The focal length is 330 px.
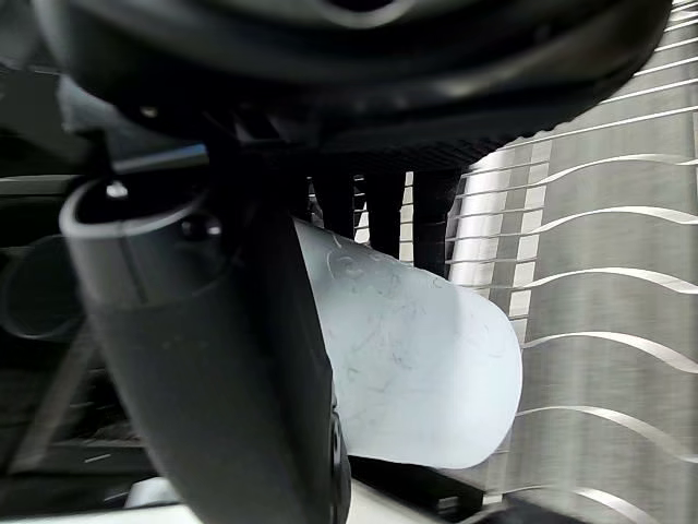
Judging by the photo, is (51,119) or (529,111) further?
(51,119)

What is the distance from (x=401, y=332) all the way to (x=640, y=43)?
7.7cm

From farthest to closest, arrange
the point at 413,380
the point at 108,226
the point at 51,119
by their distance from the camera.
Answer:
the point at 51,119, the point at 413,380, the point at 108,226

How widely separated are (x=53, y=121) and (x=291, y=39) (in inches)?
5.96

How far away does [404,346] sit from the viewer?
0.097m

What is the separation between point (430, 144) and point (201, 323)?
0.056m

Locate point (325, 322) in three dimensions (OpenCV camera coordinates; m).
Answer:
(-0.008, 0.015, 0.087)

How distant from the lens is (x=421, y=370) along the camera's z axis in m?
0.099

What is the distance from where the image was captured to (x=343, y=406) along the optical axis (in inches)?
3.58

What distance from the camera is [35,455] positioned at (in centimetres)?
14.4

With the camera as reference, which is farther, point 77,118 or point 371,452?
point 371,452

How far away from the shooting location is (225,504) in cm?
6.2

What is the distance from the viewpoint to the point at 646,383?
193 mm

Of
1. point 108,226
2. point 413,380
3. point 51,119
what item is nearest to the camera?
point 108,226

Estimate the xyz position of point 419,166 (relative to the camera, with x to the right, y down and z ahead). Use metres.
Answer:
(0.018, -0.027, 0.091)

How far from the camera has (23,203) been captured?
12.6 cm

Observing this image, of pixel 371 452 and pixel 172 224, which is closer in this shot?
pixel 172 224

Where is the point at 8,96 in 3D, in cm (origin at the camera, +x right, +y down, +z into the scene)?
(-14.2, -7.0, 13.1)

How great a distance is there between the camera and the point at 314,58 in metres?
0.044

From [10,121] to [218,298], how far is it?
0.160 m

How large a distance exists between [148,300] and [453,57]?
0.054m

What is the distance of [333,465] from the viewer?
0.075m

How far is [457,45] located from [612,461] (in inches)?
9.47
